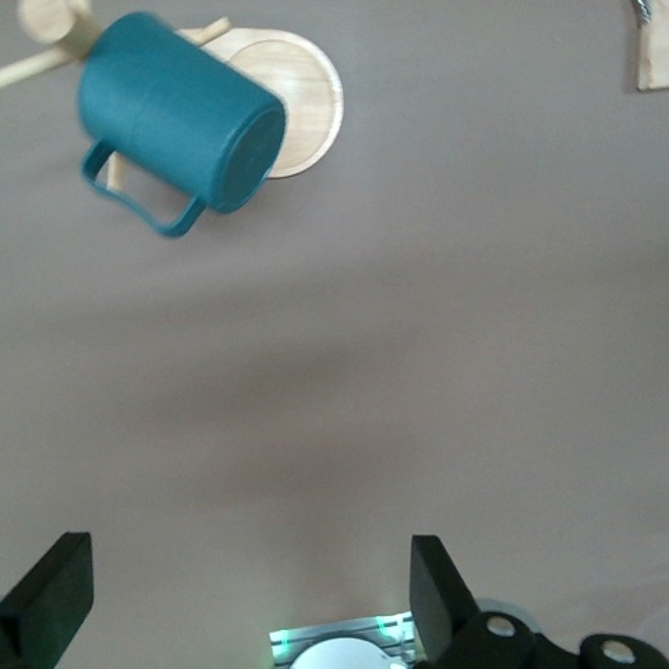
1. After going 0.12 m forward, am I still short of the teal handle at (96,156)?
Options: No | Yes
Yes
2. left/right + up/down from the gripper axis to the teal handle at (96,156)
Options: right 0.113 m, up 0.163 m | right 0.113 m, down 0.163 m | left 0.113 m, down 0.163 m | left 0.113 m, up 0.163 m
left 0.113 m, up 0.163 m
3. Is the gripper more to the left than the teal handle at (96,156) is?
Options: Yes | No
No
